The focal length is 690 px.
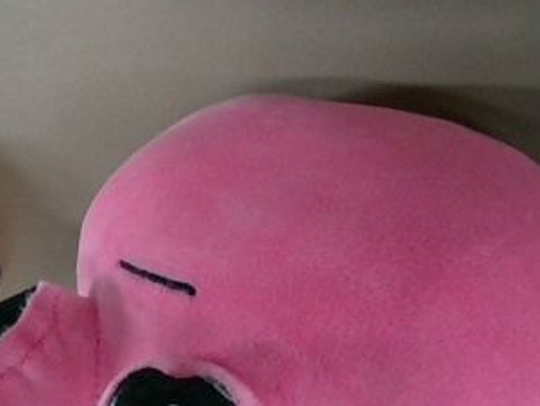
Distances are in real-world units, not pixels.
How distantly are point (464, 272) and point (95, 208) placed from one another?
4.52 inches

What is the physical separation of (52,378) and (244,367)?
0.168 ft

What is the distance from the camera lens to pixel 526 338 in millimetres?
188

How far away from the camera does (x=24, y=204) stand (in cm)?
41.4

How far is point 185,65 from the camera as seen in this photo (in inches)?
12.75

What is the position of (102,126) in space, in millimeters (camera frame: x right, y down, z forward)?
(-88, -40, 361)

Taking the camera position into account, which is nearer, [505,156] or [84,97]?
[505,156]

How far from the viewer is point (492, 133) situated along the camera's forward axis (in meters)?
0.270

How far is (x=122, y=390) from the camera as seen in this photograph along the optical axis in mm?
148

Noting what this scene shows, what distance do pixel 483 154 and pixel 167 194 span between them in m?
0.100

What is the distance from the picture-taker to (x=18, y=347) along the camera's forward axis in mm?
173

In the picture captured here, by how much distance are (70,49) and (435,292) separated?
243mm

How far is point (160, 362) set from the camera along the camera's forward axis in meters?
0.159

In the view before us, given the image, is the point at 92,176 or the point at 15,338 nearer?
the point at 15,338

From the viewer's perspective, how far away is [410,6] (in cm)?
26.9

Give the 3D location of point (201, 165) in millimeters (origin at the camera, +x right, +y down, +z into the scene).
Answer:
(-22, -11, 218)

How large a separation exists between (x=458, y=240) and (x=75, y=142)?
9.50 inches

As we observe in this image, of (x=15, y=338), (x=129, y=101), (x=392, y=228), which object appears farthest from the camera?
(x=129, y=101)

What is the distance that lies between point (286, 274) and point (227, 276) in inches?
0.65

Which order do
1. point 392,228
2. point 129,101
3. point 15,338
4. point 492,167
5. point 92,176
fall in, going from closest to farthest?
1. point 15,338
2. point 392,228
3. point 492,167
4. point 129,101
5. point 92,176

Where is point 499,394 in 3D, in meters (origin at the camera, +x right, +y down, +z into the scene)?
(0.059, 0.050, 0.182)

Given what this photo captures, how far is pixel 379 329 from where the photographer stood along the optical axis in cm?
18.3

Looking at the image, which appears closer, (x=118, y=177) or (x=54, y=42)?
(x=118, y=177)
